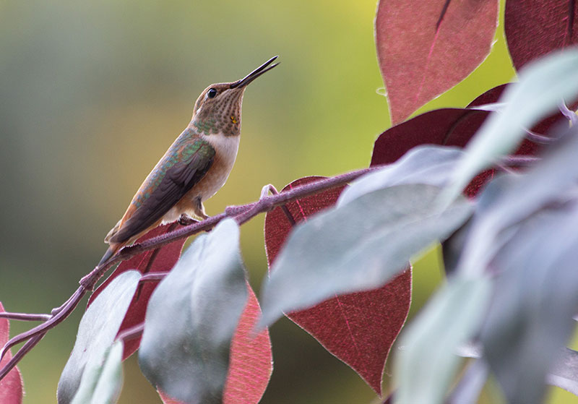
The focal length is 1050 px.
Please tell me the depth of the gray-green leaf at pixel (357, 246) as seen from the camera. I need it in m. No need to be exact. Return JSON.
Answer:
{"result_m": 0.26}
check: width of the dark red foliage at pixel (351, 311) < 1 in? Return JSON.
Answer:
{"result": false}
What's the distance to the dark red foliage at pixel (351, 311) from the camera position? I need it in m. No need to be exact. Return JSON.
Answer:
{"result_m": 0.35}
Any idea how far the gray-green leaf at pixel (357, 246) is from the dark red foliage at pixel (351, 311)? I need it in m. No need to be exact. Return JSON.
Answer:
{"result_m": 0.10}
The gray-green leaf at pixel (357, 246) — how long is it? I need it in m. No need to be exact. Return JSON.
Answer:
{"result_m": 0.05}
